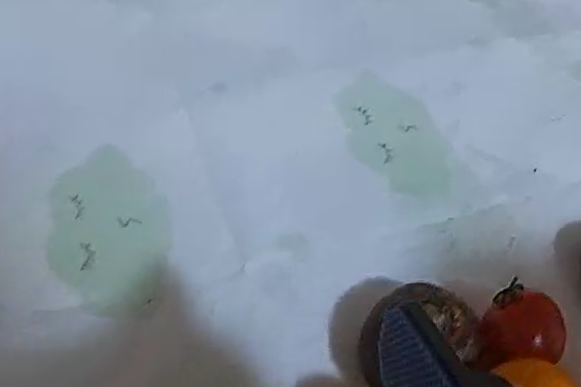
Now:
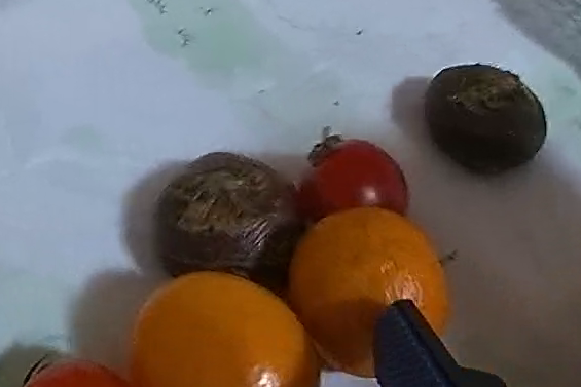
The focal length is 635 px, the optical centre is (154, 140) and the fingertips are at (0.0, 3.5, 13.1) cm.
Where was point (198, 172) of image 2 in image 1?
[410, 305]
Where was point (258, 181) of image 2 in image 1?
[456, 317]
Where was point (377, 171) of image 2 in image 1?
[548, 321]
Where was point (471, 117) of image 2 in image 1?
out of view
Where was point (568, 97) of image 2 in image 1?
out of view
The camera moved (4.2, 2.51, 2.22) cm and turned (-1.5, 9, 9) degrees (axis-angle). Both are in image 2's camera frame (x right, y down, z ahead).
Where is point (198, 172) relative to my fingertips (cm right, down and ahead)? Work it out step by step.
Same point in image 1: (410, 305)
Lens distortion: too large to triangulate
Estimated depth ≈ 16.1 cm
Right of the camera = (x − centre x) × depth / focal length = (198 − 154) × 16.1 / 635 = 1.1 cm
Down from the camera = (y − centre y) × depth / focal length = (172 − 140) × 16.1 / 635 = 0.8 cm
Offset = (right, down, depth) − fingertips = (1.1, 0.8, 16.1) − (0.0, 3.5, 13.1) = (1.1, -2.7, 3.0) cm
Between the fingers? no
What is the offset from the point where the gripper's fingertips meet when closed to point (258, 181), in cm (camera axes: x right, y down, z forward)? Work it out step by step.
Same point in image 1: (456, 317)
Lens distortion: too large to triangulate
Estimated depth ≈ 15.7 cm
Right of the camera = (x − centre x) × depth / focal length = (258 − 154) × 15.7 / 635 = 2.6 cm
Down from the camera = (y − centre y) × depth / focal length = (181 − 140) × 15.7 / 635 = 1.0 cm
Offset = (right, down, depth) − fingertips = (2.6, 1.0, 15.7) − (0.0, 3.5, 13.1) = (2.6, -2.5, 2.6) cm
Between the fingers? no
